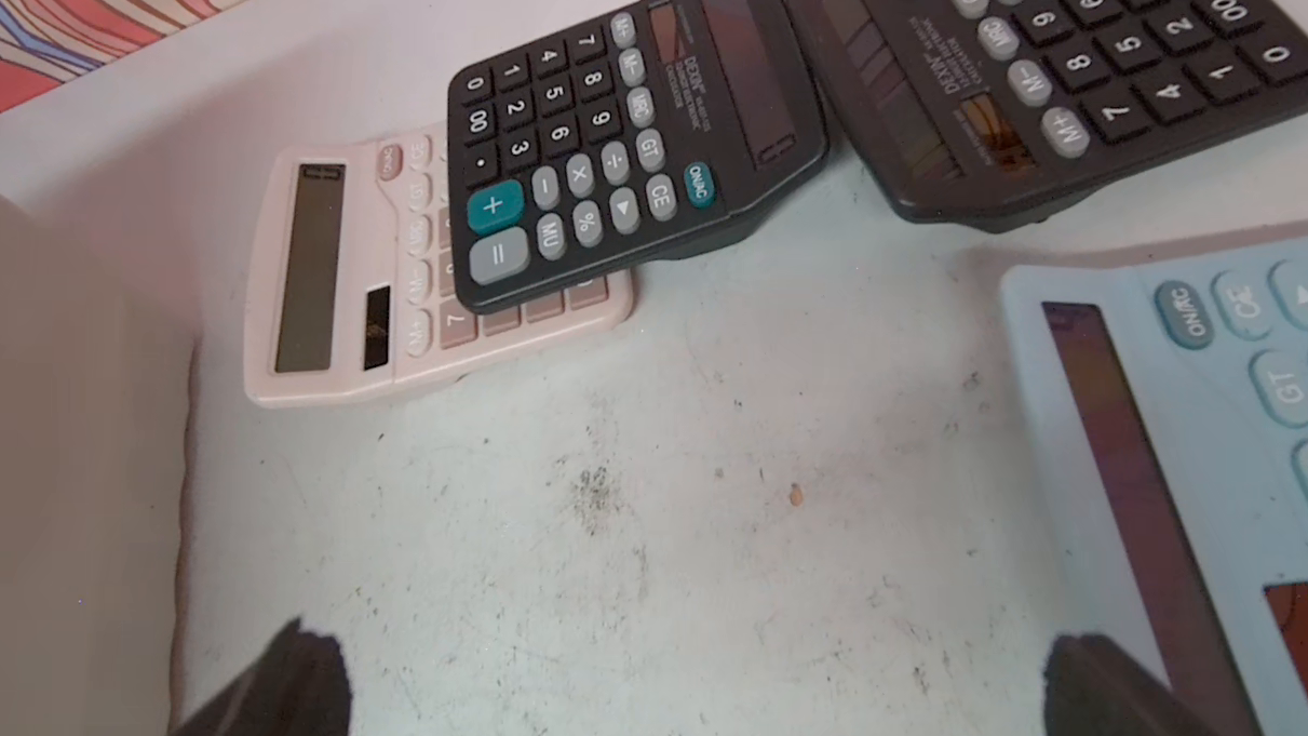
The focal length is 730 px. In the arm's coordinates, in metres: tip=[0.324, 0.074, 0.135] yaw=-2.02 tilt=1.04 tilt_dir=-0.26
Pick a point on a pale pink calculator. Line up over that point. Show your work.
Pale pink calculator: at (335, 279)
Where the gripper would land: (852, 713)
Gap right in the image ≈ -0.199 m
Gap up in the image ≈ 0.147 m
Image right, in the arm's axes = (cos(yaw), sin(yaw)) = (cos(-2.02), sin(-2.02)) = (-0.434, -0.901)
Image up, in the arm's axes = (-sin(yaw), cos(yaw)) = (0.901, -0.434)
Move = gap right × image right + gap up × image up = -0.199 × (-0.434, -0.901) + 0.147 × (0.901, -0.434) = (0.219, 0.116) m
Goal = tip + move = (0.324, 0.074) + (0.219, 0.116) = (0.543, 0.190) m
Length of the move = √(0.219² + 0.116²) = 0.248 m
Lined up before moving (within 0.02 m)? 0.248 ≥ 0.02, so no
